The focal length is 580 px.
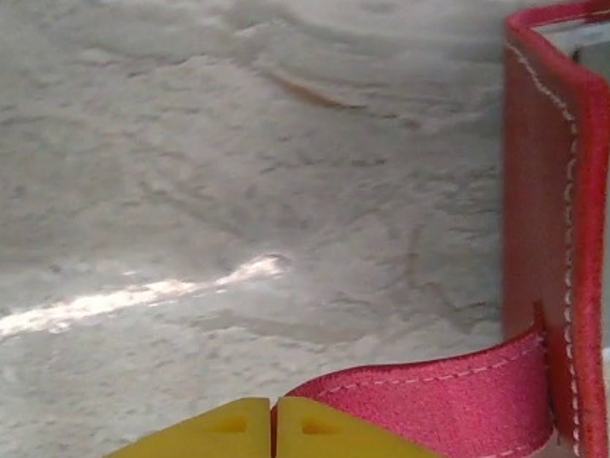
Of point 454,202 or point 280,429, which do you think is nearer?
point 280,429

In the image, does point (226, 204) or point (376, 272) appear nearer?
point (226, 204)

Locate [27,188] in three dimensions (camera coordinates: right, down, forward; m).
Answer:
(-0.055, -0.008, 0.110)

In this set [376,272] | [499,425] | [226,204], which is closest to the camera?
[499,425]

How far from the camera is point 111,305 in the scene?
0.12m

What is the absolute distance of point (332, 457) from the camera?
72mm

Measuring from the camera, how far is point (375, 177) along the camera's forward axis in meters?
0.14

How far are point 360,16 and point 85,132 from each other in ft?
0.21

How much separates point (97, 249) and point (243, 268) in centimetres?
3.3

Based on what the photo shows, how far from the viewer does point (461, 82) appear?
0.14 m

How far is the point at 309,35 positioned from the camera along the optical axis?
12.1cm

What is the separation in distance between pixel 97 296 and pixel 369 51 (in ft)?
0.26

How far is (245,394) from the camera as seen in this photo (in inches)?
5.78

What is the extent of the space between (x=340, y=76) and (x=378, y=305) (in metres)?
0.06

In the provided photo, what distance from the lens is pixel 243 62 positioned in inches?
4.62

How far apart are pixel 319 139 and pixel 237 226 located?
2.7cm

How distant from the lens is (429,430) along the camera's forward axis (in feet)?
0.34

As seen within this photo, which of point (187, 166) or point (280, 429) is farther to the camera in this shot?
point (187, 166)

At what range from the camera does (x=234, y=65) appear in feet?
0.38

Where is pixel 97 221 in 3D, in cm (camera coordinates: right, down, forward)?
(-4.4, -0.2, 11.8)

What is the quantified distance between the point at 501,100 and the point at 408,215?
3.6 centimetres

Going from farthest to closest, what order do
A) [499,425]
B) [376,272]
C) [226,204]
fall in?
1. [376,272]
2. [226,204]
3. [499,425]

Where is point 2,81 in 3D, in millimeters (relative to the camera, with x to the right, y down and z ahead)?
(-56, -28, 102)
